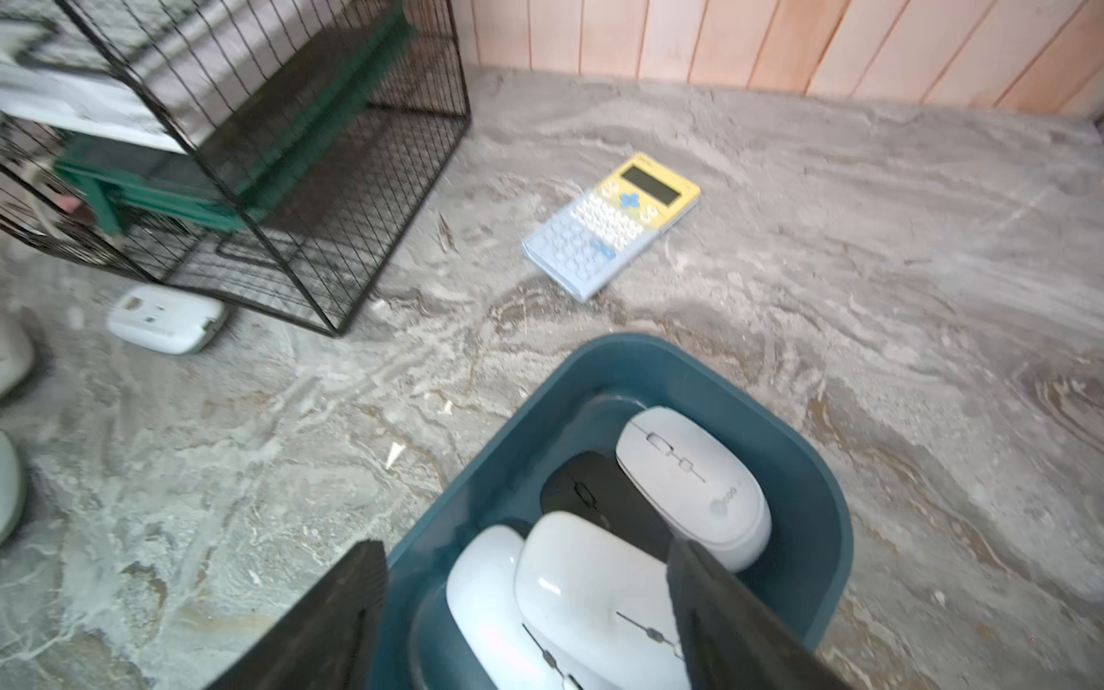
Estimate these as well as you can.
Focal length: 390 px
### Check whether the width of the white mouse at (684,470) is under 36 millimetres. Answer in JSON.
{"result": false}

